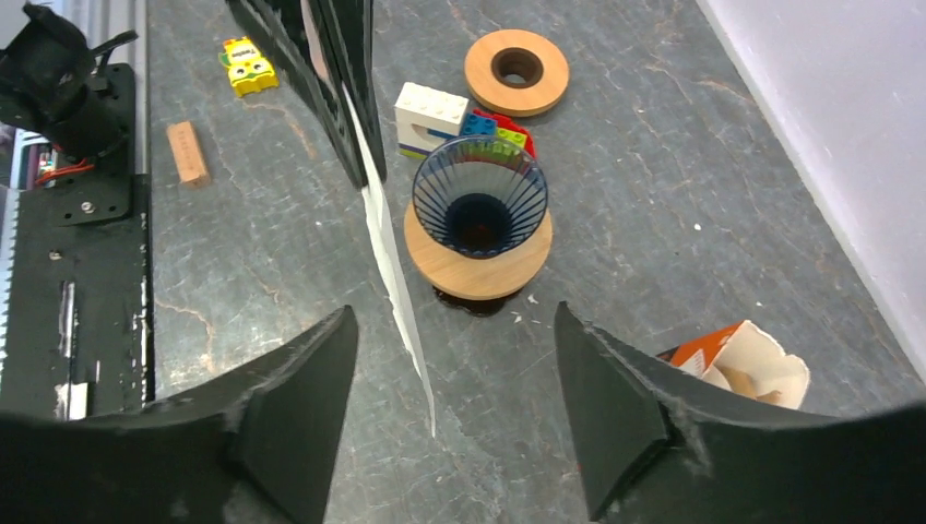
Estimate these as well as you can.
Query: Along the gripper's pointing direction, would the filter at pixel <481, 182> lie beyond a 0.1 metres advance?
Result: yes
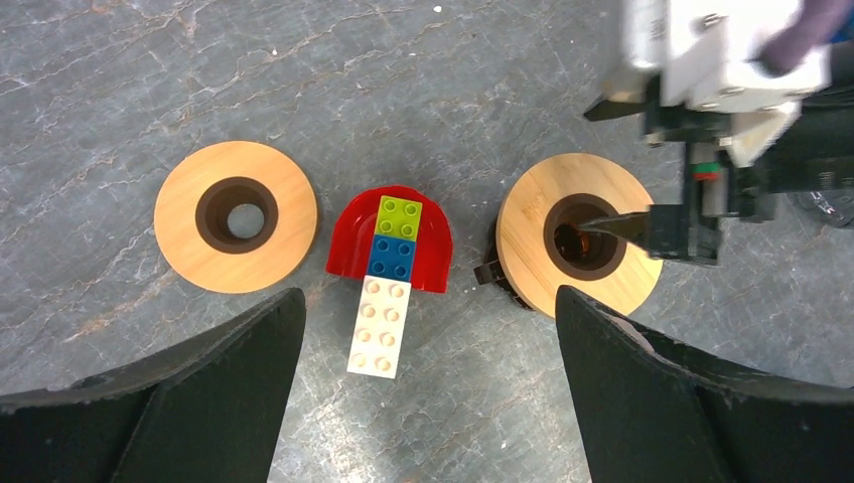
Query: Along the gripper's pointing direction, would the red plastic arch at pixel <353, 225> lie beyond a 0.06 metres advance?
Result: yes
